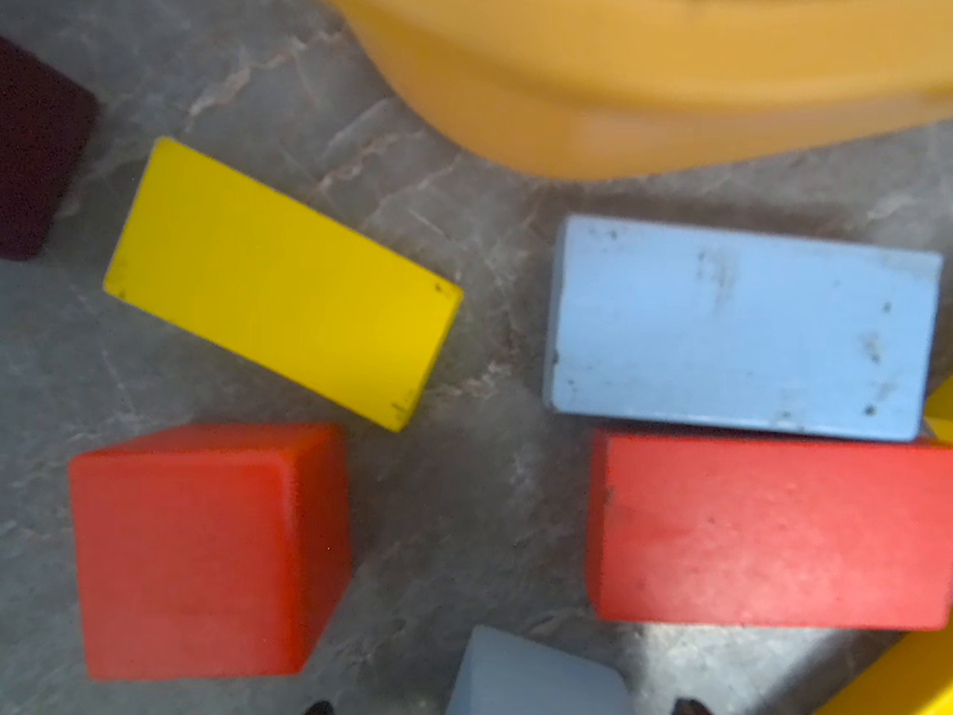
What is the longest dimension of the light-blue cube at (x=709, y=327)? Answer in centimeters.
6.1
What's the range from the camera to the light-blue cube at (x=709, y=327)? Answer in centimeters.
8.6
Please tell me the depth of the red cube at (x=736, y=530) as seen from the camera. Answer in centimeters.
9.0
